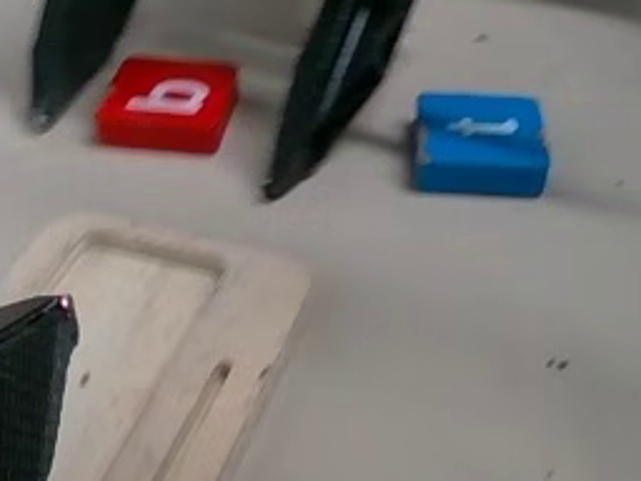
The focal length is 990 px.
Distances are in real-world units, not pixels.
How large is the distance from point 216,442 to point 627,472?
7.3cm

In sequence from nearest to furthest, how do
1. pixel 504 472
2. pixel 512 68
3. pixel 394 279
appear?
pixel 504 472, pixel 394 279, pixel 512 68

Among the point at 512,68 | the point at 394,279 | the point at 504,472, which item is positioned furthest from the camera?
the point at 512,68

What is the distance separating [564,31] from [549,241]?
99mm

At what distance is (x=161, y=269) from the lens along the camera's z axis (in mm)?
211

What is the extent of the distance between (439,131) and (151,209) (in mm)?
70

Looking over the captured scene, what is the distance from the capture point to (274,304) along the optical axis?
0.201 meters

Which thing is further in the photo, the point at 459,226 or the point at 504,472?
the point at 459,226

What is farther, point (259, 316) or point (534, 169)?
point (534, 169)

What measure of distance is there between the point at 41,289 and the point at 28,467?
0.120 meters

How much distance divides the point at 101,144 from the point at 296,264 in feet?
0.224

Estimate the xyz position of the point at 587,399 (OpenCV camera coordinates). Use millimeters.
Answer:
(51, 30, 186)

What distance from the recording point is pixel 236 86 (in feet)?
0.857

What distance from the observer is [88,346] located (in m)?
0.193

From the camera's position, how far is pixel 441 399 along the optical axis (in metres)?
0.186

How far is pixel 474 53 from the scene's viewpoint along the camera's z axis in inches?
11.13

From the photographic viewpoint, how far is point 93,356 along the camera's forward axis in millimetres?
191

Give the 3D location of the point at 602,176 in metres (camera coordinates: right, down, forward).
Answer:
(0.069, -0.016, 0.241)

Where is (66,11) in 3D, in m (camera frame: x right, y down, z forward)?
(-0.065, -0.059, 0.256)

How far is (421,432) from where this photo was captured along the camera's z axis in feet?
0.591

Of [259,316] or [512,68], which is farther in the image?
[512,68]

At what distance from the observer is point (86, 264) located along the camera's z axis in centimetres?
21.1

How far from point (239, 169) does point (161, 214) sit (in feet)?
0.078
